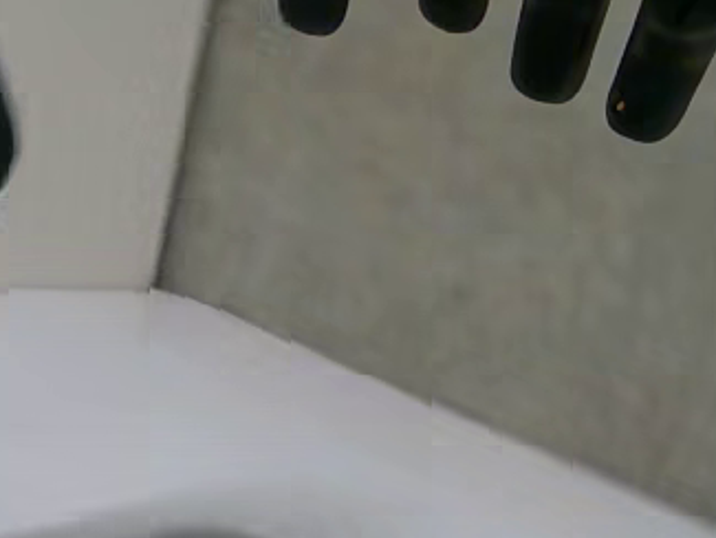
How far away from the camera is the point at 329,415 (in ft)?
2.244

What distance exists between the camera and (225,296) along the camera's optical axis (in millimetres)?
915

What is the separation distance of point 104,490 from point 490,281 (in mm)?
392

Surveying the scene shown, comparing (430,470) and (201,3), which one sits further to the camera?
(201,3)

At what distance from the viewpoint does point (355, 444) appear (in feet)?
2.099

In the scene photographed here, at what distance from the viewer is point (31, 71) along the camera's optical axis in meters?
0.764

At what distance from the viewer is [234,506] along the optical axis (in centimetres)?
49.8

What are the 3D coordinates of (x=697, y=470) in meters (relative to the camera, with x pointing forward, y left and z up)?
(0.652, -0.249, -0.149)

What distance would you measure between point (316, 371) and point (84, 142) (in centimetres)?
31.6

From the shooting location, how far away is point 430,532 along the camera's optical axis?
0.530m

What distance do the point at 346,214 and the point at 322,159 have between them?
61 mm

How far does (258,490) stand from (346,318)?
1.044 feet

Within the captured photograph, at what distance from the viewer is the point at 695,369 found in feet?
2.147

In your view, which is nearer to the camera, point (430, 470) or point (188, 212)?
point (430, 470)

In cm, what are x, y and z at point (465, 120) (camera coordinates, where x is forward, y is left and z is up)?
(76.0, -9.0, 12.5)

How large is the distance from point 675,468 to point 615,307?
0.421 feet

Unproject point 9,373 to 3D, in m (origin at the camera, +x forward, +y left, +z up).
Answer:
(0.602, 0.250, -0.075)

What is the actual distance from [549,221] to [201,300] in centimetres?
39.3

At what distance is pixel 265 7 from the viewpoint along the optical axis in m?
0.883

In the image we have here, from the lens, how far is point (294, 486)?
54.7cm
